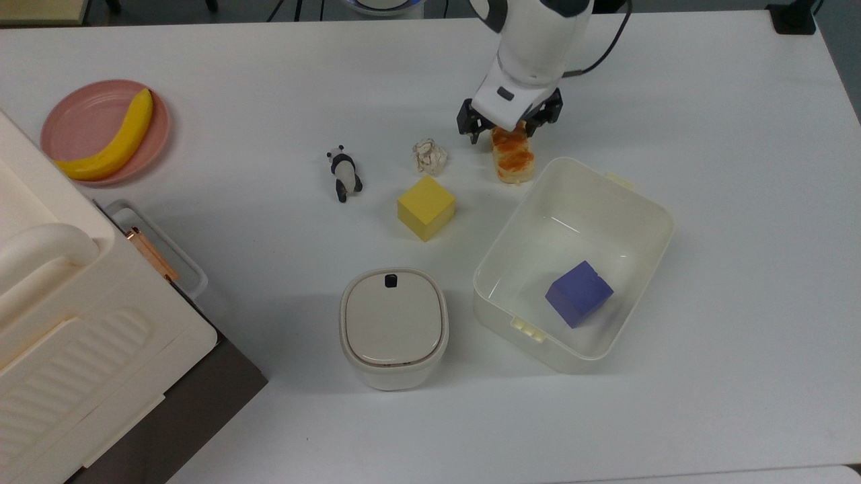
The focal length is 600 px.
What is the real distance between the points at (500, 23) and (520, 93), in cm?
8.9
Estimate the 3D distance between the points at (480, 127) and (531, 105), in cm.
15.2
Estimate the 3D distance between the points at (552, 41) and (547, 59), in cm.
3.2
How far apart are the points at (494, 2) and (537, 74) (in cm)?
9.8
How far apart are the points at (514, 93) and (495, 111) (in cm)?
3.3
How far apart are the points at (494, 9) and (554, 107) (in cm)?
22.9
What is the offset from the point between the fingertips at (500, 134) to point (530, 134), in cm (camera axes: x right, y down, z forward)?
4.6, 0.1, -0.4
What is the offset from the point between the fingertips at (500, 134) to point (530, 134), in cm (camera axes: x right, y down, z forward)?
4.6, 0.2, -0.4
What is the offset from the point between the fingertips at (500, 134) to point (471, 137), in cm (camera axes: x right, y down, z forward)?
-4.7, 0.9, -2.1
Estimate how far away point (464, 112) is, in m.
0.868
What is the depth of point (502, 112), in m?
0.742
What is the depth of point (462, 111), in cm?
87.6
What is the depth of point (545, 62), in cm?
68.5
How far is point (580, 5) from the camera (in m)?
0.622
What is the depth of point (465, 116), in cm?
86.6
